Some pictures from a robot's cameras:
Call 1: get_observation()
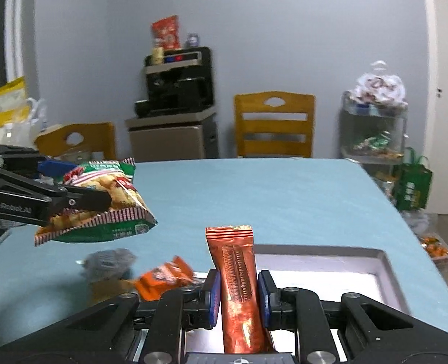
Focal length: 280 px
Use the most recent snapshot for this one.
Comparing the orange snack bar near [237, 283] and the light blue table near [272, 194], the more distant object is the light blue table.
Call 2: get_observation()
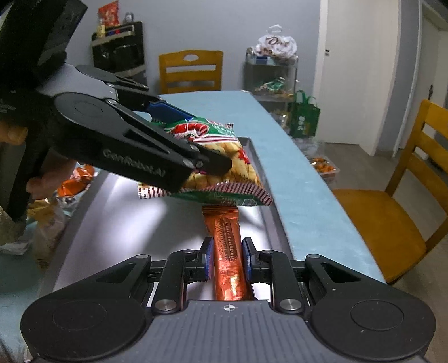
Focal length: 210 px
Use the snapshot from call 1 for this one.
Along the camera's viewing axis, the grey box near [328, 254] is 295 millimeters out.
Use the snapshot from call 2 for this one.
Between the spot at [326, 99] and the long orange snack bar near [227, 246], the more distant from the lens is the spot at [326, 99].
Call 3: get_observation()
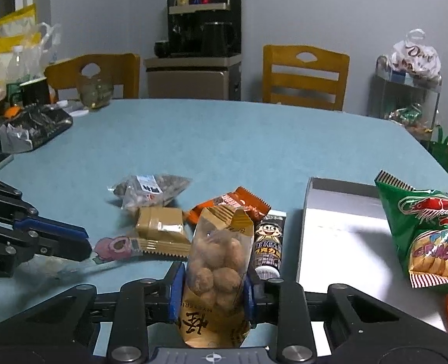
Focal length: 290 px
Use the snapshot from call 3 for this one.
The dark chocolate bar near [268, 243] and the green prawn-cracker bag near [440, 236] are 136 millimeters apart.
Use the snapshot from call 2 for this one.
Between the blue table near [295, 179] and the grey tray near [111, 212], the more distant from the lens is the blue table.
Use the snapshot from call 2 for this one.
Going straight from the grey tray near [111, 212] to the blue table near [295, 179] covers 230 millimeters.
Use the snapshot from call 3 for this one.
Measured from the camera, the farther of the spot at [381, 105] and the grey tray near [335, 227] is the spot at [381, 105].
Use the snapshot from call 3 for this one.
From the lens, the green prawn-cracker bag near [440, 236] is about 160 millimeters away.
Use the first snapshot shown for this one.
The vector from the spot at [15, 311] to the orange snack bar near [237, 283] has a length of 364 millimeters.
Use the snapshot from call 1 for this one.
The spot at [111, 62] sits 1520 millimeters from the camera.
